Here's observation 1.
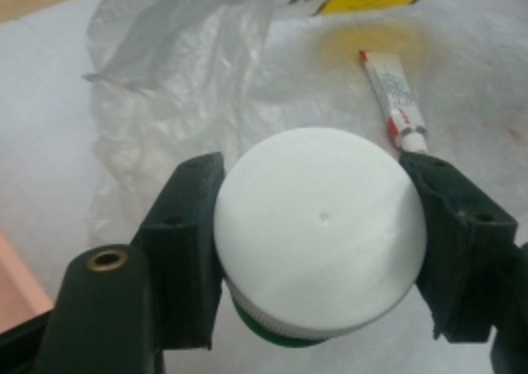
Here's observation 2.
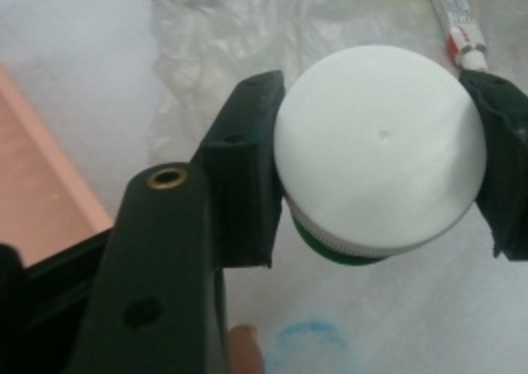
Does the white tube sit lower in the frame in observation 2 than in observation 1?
No.

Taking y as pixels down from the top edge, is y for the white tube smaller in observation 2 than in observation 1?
Yes.

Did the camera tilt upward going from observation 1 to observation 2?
No.

